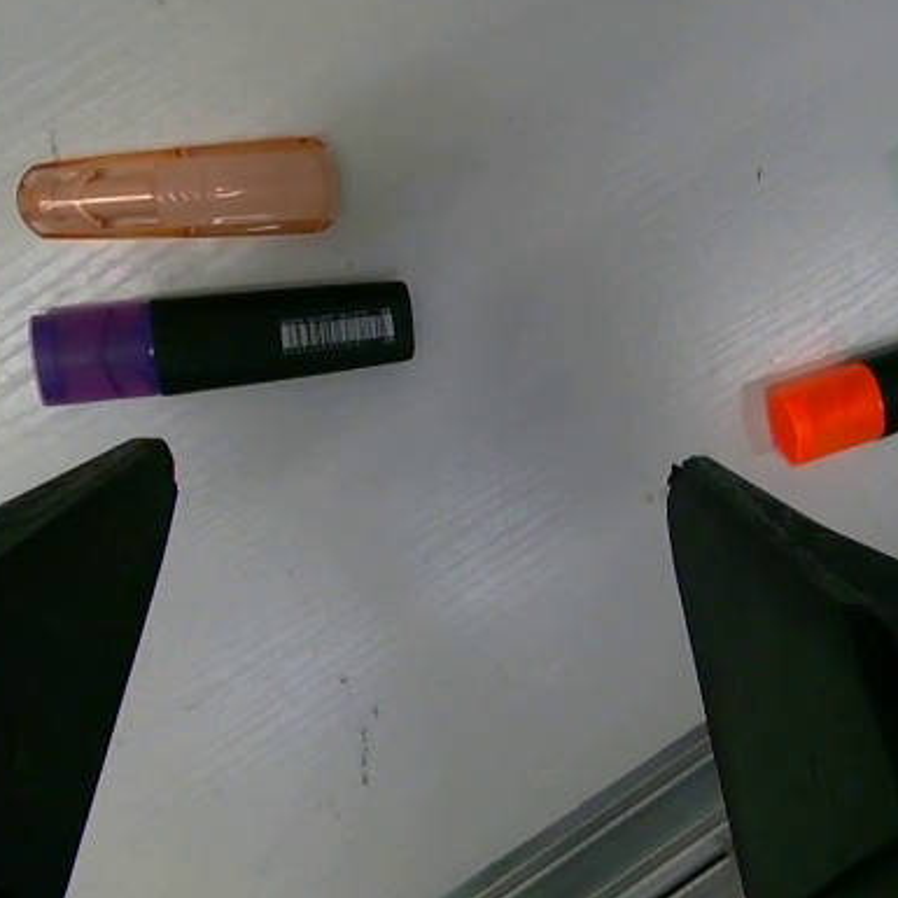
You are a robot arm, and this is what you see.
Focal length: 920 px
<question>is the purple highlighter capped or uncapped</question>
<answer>capped</answer>
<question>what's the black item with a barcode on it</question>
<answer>It's a highlighter pen with a purple cap.</answer>
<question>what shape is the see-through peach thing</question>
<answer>long with rounded ends</answer>
<question>is the peach marker at pixel (178, 187) thinner than 2 inches across
Format: JSON</question>
<answer>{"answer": true}</answer>
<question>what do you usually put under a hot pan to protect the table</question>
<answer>a trivet</answer>
